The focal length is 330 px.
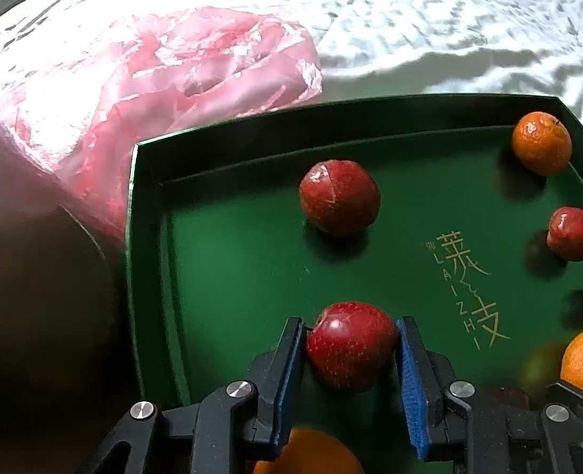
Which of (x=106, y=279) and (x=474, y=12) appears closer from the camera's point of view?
(x=106, y=279)

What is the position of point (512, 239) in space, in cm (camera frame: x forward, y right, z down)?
(15.3, 12.3, 0.1)

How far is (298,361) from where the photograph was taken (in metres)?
0.10

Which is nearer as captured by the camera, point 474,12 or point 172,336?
point 172,336

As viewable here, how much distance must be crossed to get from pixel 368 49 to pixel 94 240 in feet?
0.78

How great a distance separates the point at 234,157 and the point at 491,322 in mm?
158

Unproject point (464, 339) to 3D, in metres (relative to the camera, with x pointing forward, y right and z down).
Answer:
(0.129, 0.077, 0.047)

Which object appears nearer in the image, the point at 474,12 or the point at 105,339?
the point at 105,339

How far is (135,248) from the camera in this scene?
0.13 metres

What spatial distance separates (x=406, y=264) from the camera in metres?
0.15

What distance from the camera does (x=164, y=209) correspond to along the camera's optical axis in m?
0.17

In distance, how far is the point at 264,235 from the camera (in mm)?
159

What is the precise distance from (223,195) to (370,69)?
0.14 meters

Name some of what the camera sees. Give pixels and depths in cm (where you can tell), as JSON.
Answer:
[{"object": "red apple", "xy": [351, 346], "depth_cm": 10.0}, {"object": "green tray", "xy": [148, 224], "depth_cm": 15.0}, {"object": "pink plastic bag", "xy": [159, 64]}]

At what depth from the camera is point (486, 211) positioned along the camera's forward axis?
163mm

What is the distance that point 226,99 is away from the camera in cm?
18.5

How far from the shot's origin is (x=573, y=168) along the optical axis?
0.18 metres

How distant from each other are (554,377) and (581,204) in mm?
133
